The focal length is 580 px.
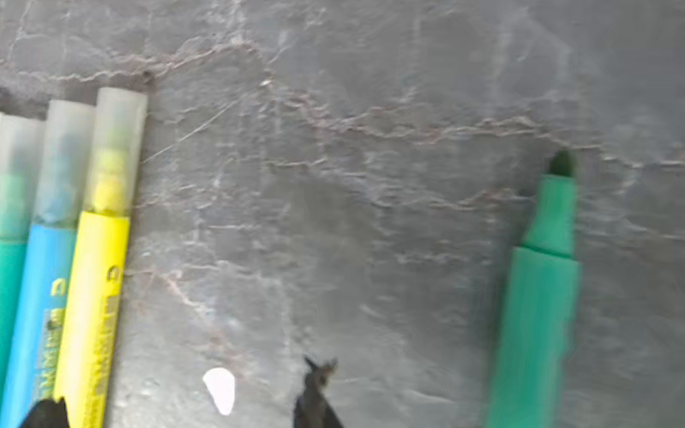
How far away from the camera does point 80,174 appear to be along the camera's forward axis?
0.533ft

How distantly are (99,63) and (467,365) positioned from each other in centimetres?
13.6

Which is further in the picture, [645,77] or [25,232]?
[645,77]

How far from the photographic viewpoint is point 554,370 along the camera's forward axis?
6.94 inches

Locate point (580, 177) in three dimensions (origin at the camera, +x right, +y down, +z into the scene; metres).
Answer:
(0.062, -0.012, 0.188)

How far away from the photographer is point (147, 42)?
0.17 meters

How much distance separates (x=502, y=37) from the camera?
183mm

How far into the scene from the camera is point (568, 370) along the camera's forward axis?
190 millimetres

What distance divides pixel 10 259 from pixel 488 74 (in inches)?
5.88

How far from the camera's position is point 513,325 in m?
0.18

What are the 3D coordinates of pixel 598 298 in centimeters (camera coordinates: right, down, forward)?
(6.4, 1.9, 19.0)

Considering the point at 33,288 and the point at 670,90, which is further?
the point at 670,90

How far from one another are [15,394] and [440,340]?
0.12 meters

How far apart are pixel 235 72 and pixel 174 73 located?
0.02 metres

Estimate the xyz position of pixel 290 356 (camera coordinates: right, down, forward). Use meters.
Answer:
(-0.017, 0.038, 0.182)

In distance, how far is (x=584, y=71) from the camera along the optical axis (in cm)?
18.6

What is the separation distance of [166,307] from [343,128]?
0.242 ft

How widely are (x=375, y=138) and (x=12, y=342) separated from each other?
4.79 inches

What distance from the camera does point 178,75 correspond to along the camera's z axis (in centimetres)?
17.3

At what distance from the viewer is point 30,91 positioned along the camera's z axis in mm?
168

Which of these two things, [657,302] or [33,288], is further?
[657,302]
